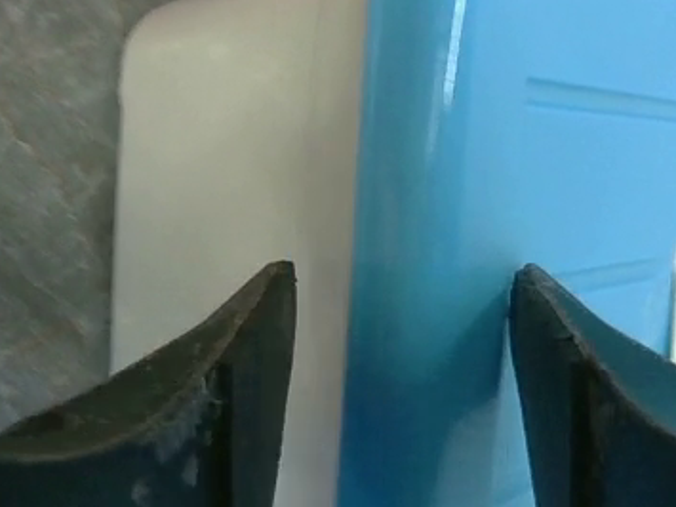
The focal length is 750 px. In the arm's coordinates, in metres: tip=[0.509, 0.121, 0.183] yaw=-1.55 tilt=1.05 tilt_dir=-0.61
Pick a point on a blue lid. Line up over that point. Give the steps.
Blue lid: pixel (610, 71)
Going straight down, the gripper lands at: (399, 277)
Offset right in the picture ~ 0.049 m
Offset up in the picture ~ 0.042 m
Picture right, in the arm's axes = (cos(yaw), sin(yaw)) = (cos(-1.55), sin(-1.55)) = (0.021, -1.000)
Picture up, in the arm's axes = (-sin(yaw), cos(yaw)) = (1.000, 0.021)
Move = offset right * picture right + offset up * picture up = 0.049 * (0.021, -1.000) + 0.042 * (1.000, 0.021) = (0.043, -0.048) m
Target = tip + move = (0.509, 0.121) + (0.043, -0.048) = (0.552, 0.073) m
Distance to move = sqrt(0.043**2 + (-0.048)**2) = 0.064 m
Lined up before the move (within 0.02 m)? 0.064 >= 0.02, so no
